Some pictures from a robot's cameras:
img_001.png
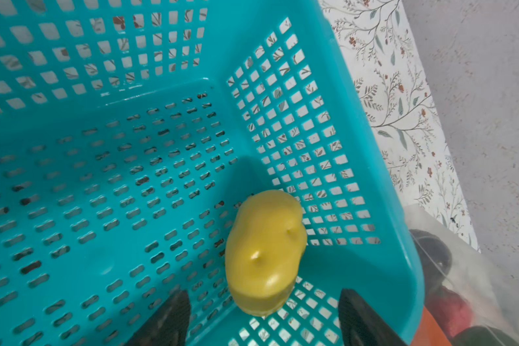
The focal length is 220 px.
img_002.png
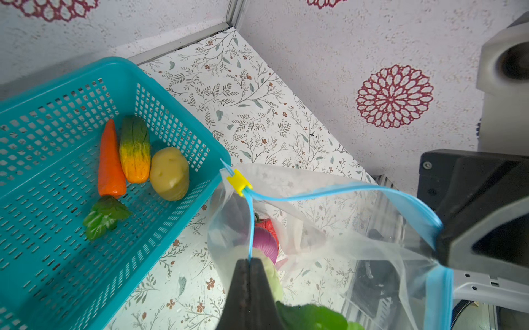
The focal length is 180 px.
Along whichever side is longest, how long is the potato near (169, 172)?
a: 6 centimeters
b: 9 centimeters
b: 9 centimeters
